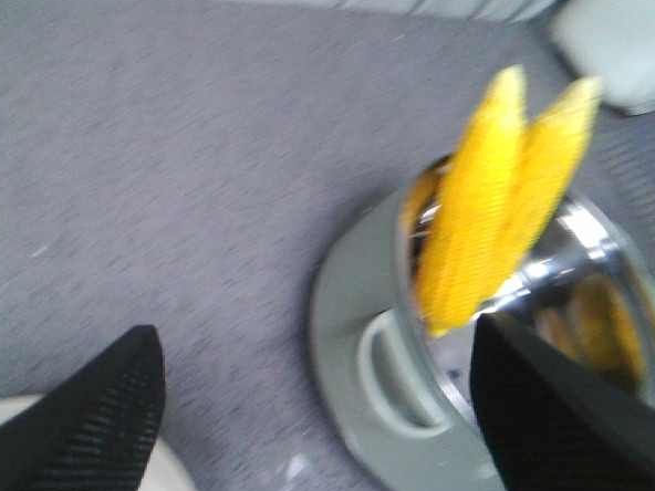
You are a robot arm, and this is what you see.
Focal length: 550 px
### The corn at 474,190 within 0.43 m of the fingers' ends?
Yes.

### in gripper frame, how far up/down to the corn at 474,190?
Down by 0.046 m.

